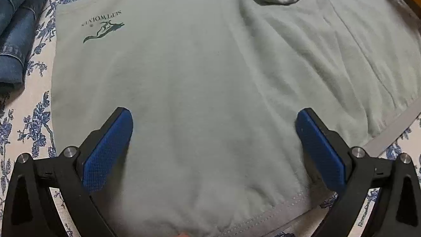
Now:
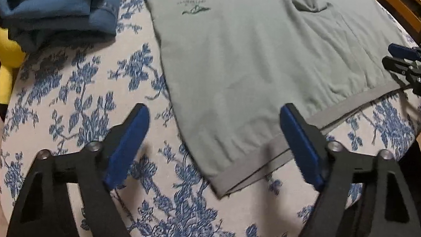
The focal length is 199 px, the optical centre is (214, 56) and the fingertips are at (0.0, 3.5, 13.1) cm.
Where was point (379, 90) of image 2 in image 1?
[388, 135]
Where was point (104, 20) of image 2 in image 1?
[6, 69]
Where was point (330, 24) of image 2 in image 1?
[312, 23]
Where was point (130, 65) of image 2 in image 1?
[32, 123]
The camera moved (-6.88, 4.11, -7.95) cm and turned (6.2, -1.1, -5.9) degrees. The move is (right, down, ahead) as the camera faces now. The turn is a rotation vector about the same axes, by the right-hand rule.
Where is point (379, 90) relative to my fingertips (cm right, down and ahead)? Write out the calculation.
Match in image 1: (388, 135)
Lens distortion: too large to triangulate
Depth ≈ 16.3 cm
Right of the camera ≈ 18.7 cm
Down from the camera ≈ 3.8 cm
From the fingertips = (right, down, depth) - fingertips = (18.7, 3.8, 16.3) - (0.0, 3.5, 13.1) = (18.7, 0.3, 3.2) cm
Is that point where the fingertips would close? no
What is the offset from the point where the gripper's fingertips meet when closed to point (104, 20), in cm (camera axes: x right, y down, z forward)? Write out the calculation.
Match in image 1: (6, 69)
Lens distortion: too large to triangulate
Depth ≈ 18.0 cm
Right of the camera ≈ -11.3 cm
Down from the camera ≈ -3.7 cm
From the fingertips = (right, down, depth) - fingertips = (-11.3, -3.7, 18.0) - (0.0, 3.5, 13.1) = (-11.3, -7.2, 4.9) cm
Is that point where the fingertips would close? no
